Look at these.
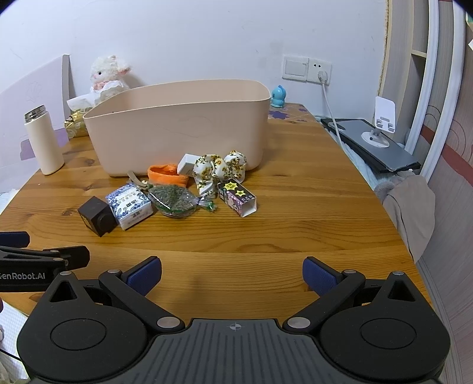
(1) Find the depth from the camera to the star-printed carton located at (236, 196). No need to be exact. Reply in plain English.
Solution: The camera is 26 cm from the star-printed carton located at (236, 196).
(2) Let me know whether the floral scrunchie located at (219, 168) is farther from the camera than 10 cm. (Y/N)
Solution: Y.
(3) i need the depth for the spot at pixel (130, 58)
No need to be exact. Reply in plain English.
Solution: Depth: 57 cm.
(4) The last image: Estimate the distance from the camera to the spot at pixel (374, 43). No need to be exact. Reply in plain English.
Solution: About 50 cm.
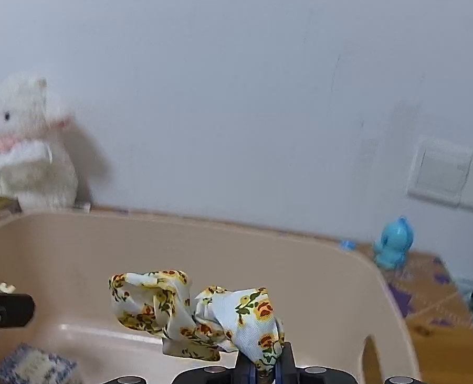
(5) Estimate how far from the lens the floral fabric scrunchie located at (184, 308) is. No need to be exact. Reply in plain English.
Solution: The floral fabric scrunchie located at (184, 308) sits about 12 cm away.
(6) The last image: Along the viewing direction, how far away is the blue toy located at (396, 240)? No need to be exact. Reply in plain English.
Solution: I'd estimate 49 cm.
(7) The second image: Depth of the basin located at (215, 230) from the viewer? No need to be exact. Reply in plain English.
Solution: The camera is 30 cm from the basin located at (215, 230).
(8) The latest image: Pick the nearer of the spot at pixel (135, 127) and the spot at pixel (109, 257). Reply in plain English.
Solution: It looks like the spot at pixel (109, 257) is nearer.
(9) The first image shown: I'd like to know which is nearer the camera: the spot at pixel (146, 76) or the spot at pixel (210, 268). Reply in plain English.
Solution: I'd say the spot at pixel (210, 268).
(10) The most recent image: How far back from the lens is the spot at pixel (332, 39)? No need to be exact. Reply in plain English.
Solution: Close to 50 cm.
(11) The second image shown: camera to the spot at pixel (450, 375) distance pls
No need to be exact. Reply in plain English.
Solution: I'd estimate 31 cm.
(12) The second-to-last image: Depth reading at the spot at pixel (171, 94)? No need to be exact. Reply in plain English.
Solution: Around 41 cm.
